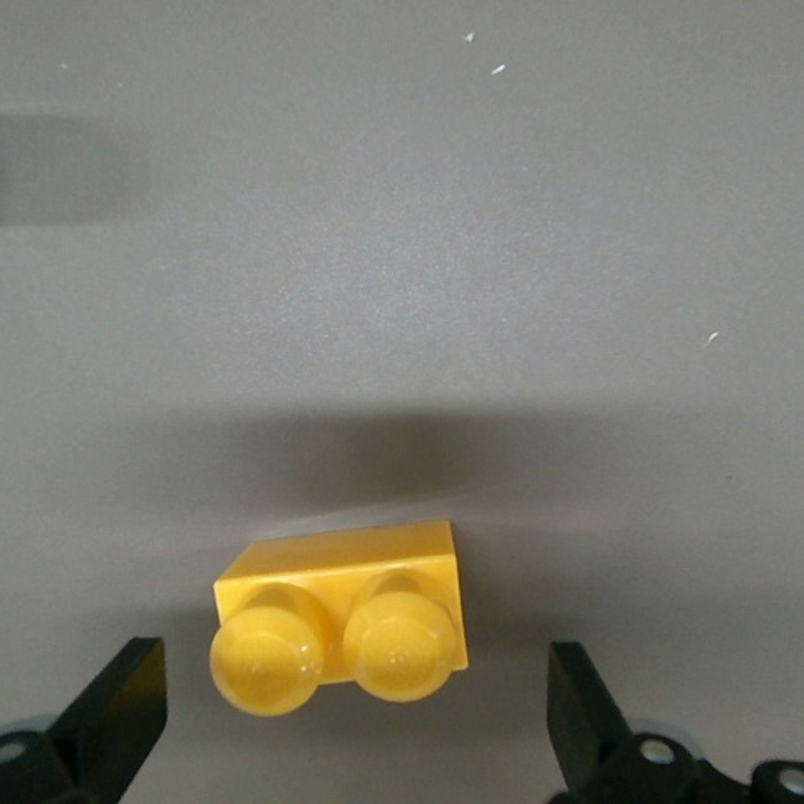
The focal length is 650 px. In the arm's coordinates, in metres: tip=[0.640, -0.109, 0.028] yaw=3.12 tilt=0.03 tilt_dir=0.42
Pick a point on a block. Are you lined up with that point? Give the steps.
Block: at (340, 617)
Spot straight below the gripper: (359, 654)
Gap right in the picture ~ -0.005 m
Gap up in the picture ~ 0.009 m
Picture right, in the arm's axes = (cos(yaw), sin(yaw)) = (cos(3.12), sin(3.12)) = (-1.000, 0.022)
Picture up, in the arm's axes = (-sin(yaw), cos(yaw)) = (-0.022, -1.000)
Move = gap right * picture right + gap up * picture up = -0.005 * (-1.000, 0.022) + 0.009 * (-0.022, -1.000) = (0.005, -0.009) m
Goal = tip + move = (0.640, -0.109) + (0.005, -0.009) = (0.645, -0.118) m
Length of the move = sqrt(0.005**2 + (-0.009)**2) = 0.010 m
Lined up (within 0.02 m)? 0.010 < 0.02, so yes
